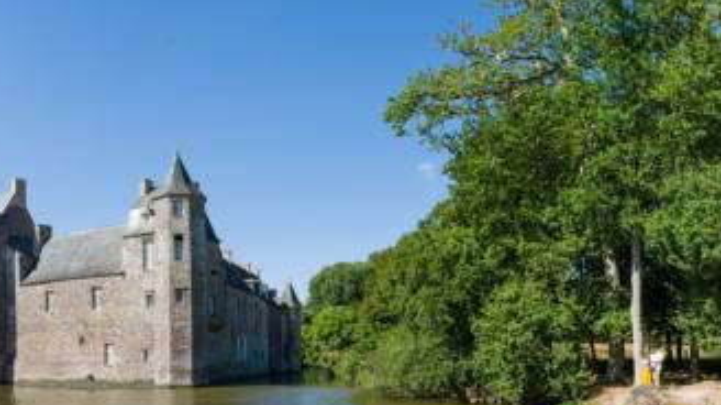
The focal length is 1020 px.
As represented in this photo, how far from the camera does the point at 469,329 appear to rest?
117 feet

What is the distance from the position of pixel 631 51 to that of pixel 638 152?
2708 mm

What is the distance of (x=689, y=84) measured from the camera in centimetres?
2441

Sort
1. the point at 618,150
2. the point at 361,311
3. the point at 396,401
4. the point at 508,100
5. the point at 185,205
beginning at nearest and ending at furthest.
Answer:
1. the point at 618,150
2. the point at 508,100
3. the point at 396,401
4. the point at 185,205
5. the point at 361,311

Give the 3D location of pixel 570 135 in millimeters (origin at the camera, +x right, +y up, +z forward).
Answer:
(5730, 1861, 28977)

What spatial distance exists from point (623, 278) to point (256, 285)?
38599 millimetres

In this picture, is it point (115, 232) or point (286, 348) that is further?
point (286, 348)

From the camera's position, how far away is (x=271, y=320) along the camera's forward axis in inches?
2725

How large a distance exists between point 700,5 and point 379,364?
20.0 meters

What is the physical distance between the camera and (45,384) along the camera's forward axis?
57.0 meters

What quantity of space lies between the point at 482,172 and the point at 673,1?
792 centimetres

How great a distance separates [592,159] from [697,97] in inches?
142

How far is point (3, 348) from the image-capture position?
6060cm

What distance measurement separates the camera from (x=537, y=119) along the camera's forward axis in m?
29.6

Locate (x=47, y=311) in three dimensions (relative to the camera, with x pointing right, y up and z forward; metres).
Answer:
(-18.25, -6.38, 58.38)

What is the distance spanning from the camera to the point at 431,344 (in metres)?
37.0

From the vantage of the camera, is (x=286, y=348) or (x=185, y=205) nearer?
(x=185, y=205)

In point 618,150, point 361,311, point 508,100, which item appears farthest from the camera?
point 361,311

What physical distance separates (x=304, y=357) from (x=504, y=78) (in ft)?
166

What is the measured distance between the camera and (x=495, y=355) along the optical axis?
98.5 feet

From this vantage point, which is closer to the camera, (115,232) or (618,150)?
(618,150)

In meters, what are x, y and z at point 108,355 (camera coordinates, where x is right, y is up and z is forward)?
(-13.82, -8.42, 55.43)

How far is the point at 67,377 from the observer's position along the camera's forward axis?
57.0 meters
